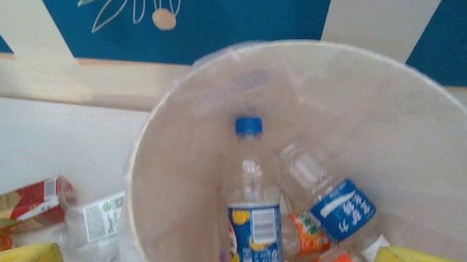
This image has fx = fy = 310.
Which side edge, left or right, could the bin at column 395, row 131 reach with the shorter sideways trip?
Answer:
right
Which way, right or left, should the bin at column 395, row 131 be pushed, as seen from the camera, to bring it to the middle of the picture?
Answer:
left
